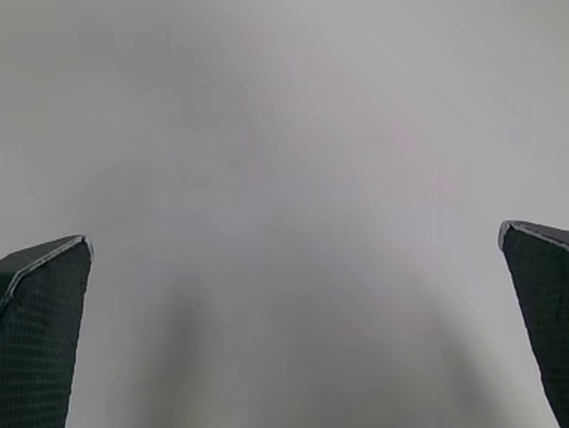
Input: How much farther away does pixel x=181, y=329 sit than pixel x=36, y=421? Measure in inches.
Output: 2.9 inches.
Input: What's the range from the camera to pixel x=244, y=393? Measure in inches.
Output: 5.7 inches.
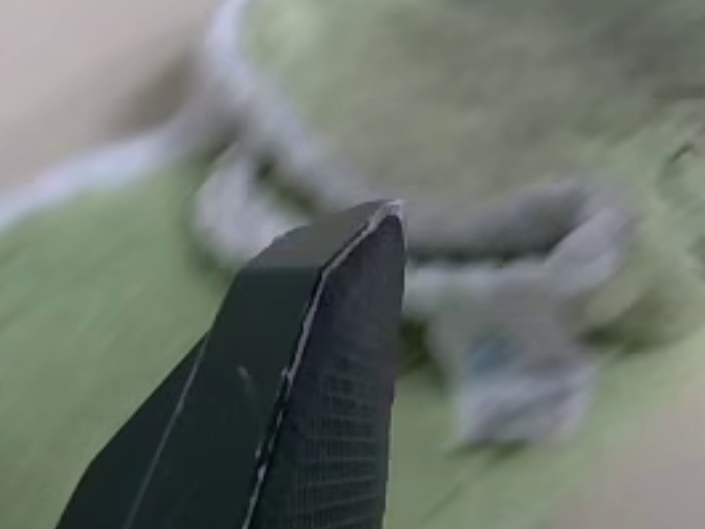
Input: What's the range from the camera to pixel x=371, y=142? Measure in inches.
Output: 7.7 inches.
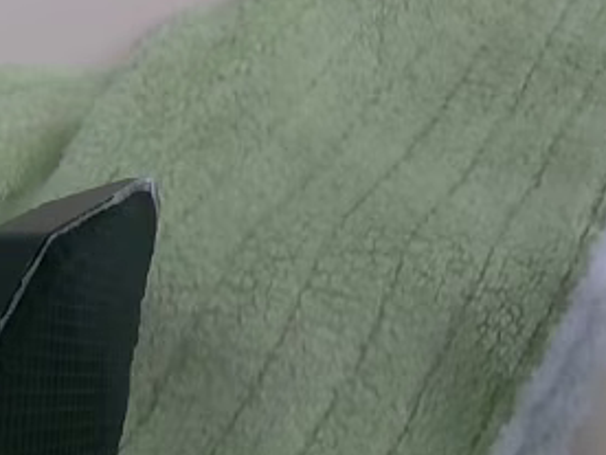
Input: What's the range from the camera to pixel x=558, y=207? Measure in inches.
Output: 5.6 inches.
